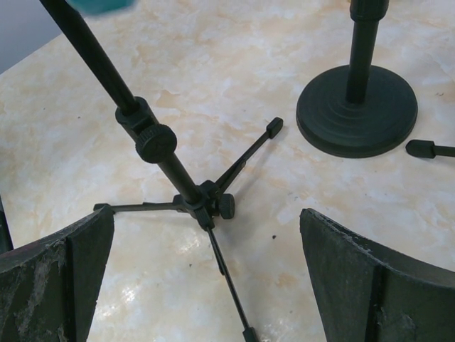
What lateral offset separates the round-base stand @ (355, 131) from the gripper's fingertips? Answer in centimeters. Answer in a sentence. Laterally, the round-base stand @ (355, 131) lies away from the gripper tips by 13.3 cm to the right.
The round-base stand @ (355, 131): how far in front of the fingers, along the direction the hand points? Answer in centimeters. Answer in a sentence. The fingertips would come level with the round-base stand @ (355, 131) after a forward move of 12.9 cm.
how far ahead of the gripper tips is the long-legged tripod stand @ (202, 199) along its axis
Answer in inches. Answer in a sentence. The fingertips would come level with the long-legged tripod stand @ (202, 199) after a forward move of 2.6 in.
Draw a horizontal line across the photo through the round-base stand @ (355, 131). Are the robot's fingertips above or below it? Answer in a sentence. In the photo, the robot's fingertips are below the round-base stand @ (355, 131).
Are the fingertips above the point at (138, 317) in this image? Yes.
